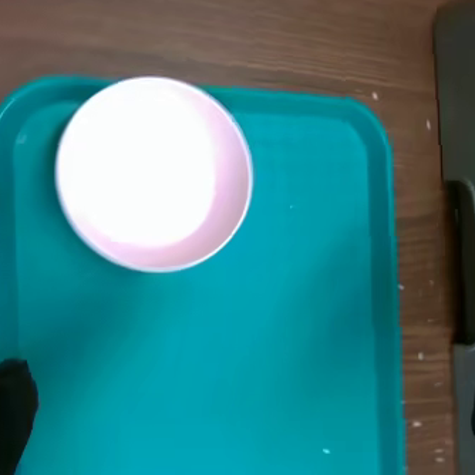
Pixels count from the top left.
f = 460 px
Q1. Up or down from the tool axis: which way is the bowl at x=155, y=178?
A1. down

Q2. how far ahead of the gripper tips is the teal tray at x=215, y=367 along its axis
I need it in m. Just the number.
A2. 0.188

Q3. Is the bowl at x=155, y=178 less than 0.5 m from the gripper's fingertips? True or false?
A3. True

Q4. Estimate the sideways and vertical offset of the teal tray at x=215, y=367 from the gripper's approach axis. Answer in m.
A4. left 0.029, down 0.175

